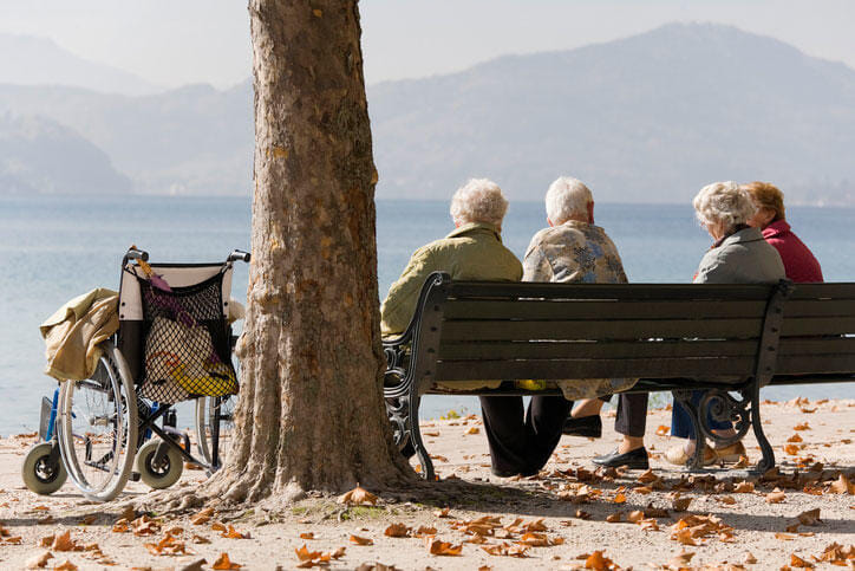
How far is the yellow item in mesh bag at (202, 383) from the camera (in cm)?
1147.7
